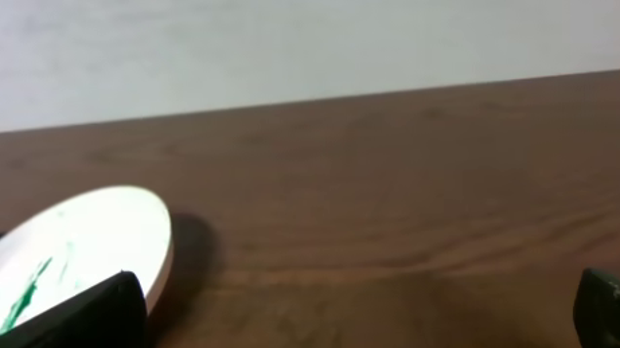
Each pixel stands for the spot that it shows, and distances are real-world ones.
How far apart, point to point, are the point at (136, 174) and the point at (194, 250)?
Answer: approx. 6.9 in
How far into the scene is the point at (136, 174), counting from the camera?
Answer: approx. 20.4 in
Does the point at (54, 31) or the point at (577, 151) sit farther from the camera?
Answer: the point at (54, 31)
Tell which is farther away: the point at (45, 276) or the point at (26, 345).
Answer: the point at (45, 276)
How far from the camera would you say the point at (194, 250) is?
Answer: approx. 15.3 in
Give the 3D distance separating the point at (54, 31) and the point at (45, 276).
Answer: approx. 15.1 in
